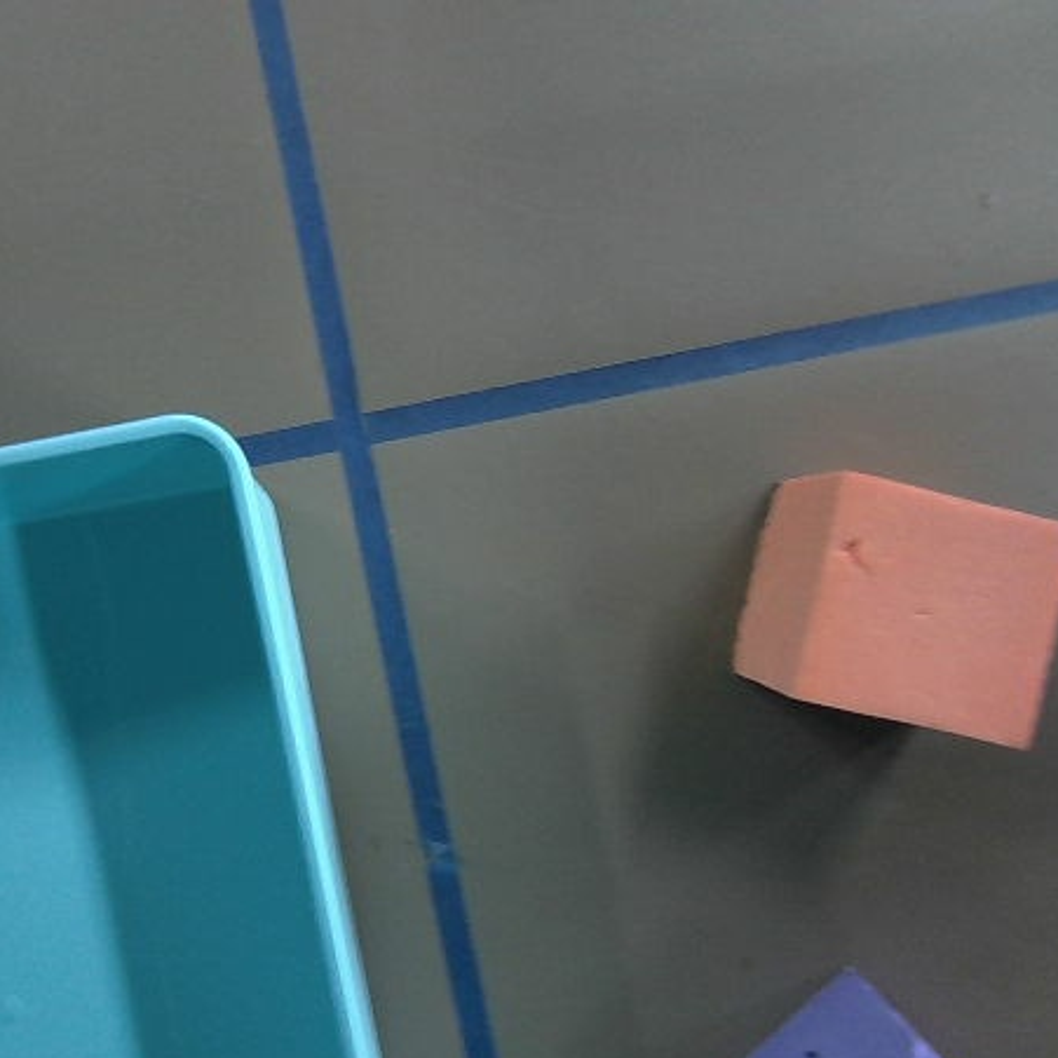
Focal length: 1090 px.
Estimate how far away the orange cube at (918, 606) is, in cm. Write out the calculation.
Real size ≈ 8.2 cm
Edges: (753, 567), (1055, 639)
Size in pixels = sqrt((1055 - 753)^2 + (639 - 567)^2) = 310 px
Distance from the camera = focal length * real size / size in pixels = 1090 * 8.2 / 310 = 28.8 cm
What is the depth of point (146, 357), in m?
0.336
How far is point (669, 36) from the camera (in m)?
0.330
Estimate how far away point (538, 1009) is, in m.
0.347
